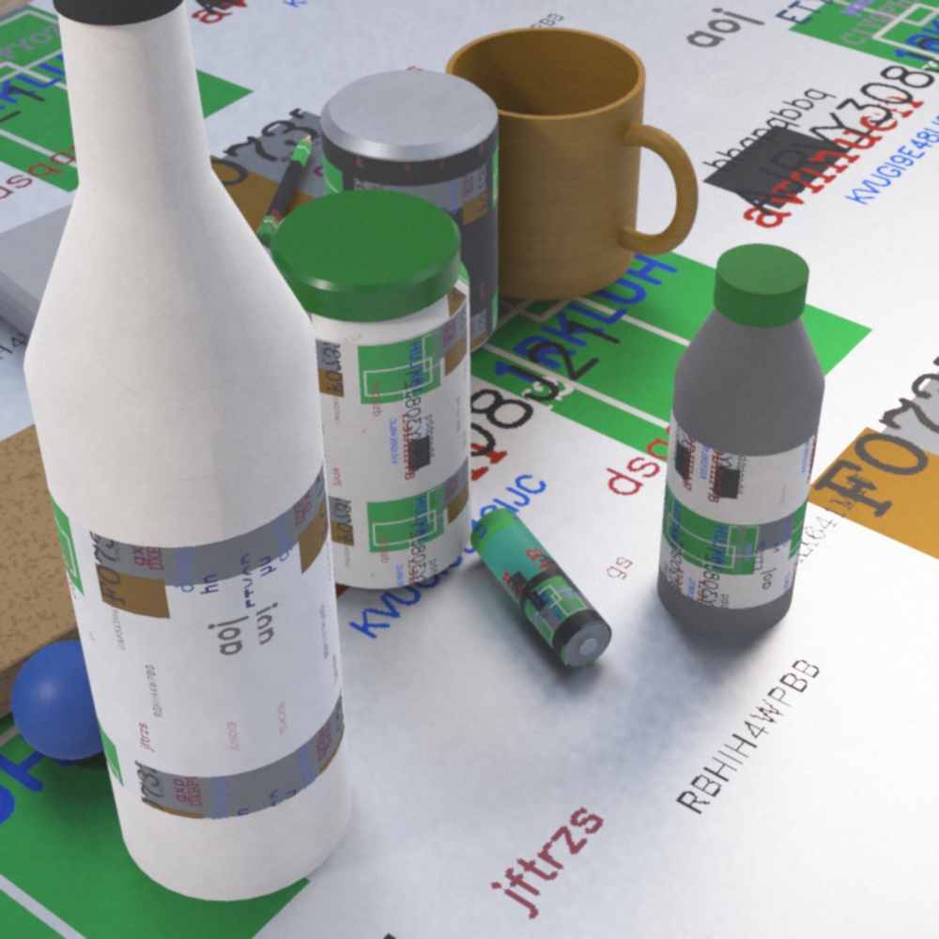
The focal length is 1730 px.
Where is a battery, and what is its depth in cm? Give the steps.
Location: (541, 588)
Edge pixels: (518, 605), (561, 569)
Span in pixels = √((561 - 518)² + (605 - 569)²) = 56 px
True span ≈ 2.0 cm
Depth = focal length · true span / span in pixels = 1730 · 2.0 / 56 = 61.8 cm
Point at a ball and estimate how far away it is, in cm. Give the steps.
Location: (57, 703)
Edge pixels: (40, 649), (64, 758)
Span in pixels = √((64 - 40)² + (758 - 649)²) = 112 px
True span ≈ 3.7 cm
Depth = focal length · true span / span in pixels = 1730 · 3.7 / 112 = 57.2 cm
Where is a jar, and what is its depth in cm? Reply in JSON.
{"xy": [387, 377], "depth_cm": 58.3}
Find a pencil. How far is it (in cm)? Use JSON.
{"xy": [284, 192], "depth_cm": 86.3}
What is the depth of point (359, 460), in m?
0.605
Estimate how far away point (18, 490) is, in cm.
66.5
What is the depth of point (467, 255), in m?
0.730
